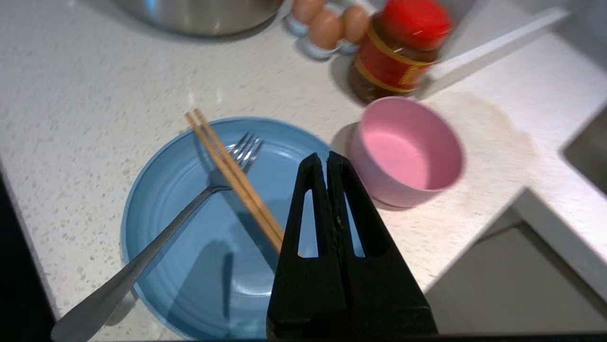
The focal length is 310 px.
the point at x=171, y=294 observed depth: 22.4cm
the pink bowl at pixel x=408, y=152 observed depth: 35.6cm
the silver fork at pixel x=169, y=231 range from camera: 23.9cm
